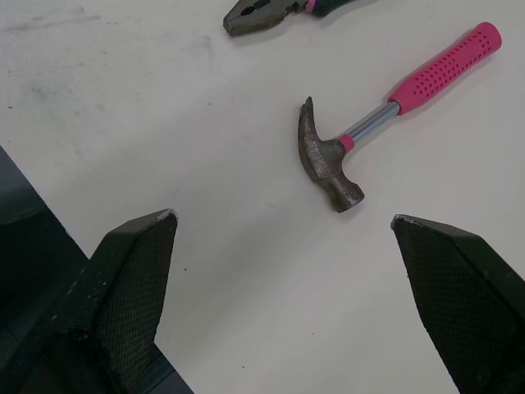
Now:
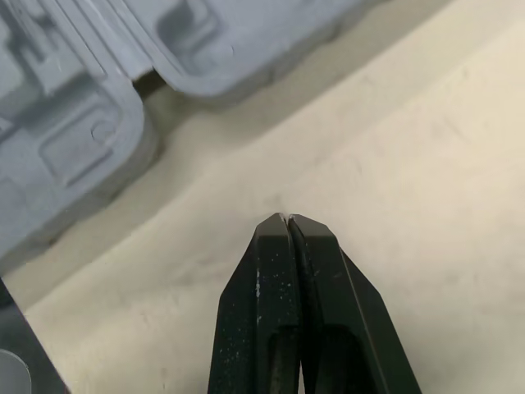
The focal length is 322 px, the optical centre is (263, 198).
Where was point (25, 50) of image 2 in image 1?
out of view
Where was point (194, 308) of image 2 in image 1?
[27, 39]
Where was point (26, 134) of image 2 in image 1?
out of view
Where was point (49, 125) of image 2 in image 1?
out of view
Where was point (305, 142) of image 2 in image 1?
out of view
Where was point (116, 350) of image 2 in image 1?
out of view
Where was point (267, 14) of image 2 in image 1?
out of view
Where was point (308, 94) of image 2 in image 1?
out of view
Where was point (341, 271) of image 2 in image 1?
on the gripper
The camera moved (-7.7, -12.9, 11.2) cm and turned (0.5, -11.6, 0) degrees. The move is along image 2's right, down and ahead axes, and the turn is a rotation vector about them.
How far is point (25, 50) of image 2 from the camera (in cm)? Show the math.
Same point in image 1: out of view, so can't triangulate
Depth: about 9.8 cm
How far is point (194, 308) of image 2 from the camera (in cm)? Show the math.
Same point in image 1: (27, 39)
Lens distortion: small
Corrected for the turn = (27, 39) rotated by (-0.5, 11.6, 0) degrees = (116, 60)
Parallax in y = 60 - 308 = -248 px
Pixels from centre = 60 - 198 = -138 px
Depth = (focal length * move down - pixels from centre * move ahead) / parallax = (322 * (-12.9) - (-138) * 11.2) / (-248) = (-4153.8 - (-1545.6)) / (-248) = -2608.2 / (-248) = 10.5 cm
